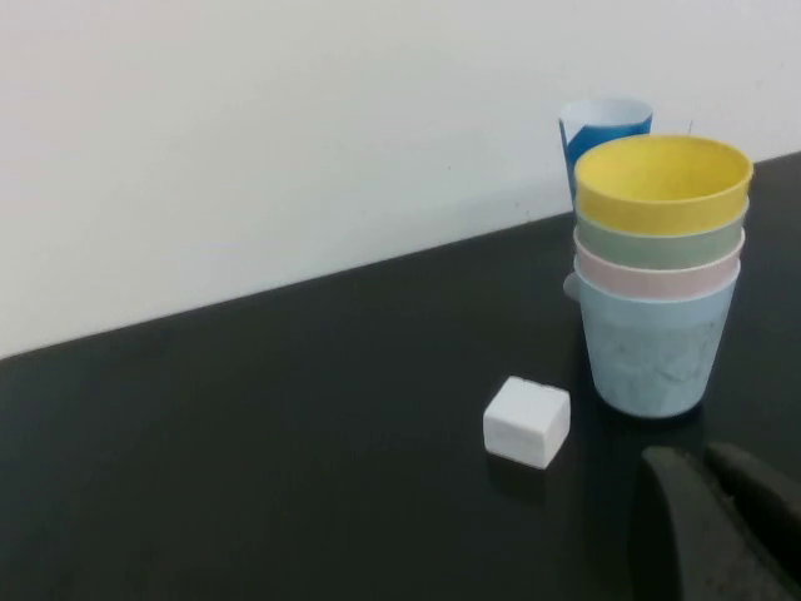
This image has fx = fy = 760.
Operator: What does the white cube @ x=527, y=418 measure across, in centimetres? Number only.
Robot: 4.5
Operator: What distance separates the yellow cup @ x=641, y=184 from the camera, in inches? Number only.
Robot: 16.0
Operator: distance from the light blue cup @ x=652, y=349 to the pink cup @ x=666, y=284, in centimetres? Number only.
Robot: 4.5
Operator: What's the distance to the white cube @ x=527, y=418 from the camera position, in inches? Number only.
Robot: 15.4
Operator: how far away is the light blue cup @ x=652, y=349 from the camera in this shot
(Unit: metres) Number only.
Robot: 0.400
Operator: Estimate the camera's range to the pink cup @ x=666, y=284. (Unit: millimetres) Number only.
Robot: 370
